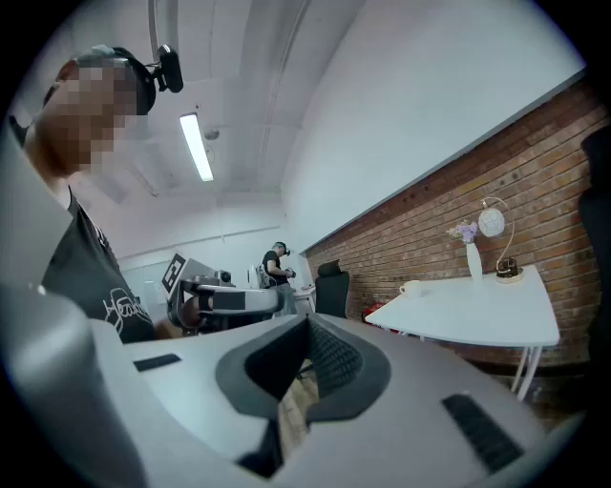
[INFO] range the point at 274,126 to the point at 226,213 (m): 2.04
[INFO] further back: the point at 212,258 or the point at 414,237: point at 212,258
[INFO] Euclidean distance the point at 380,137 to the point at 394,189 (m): 0.41
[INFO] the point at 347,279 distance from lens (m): 1.38
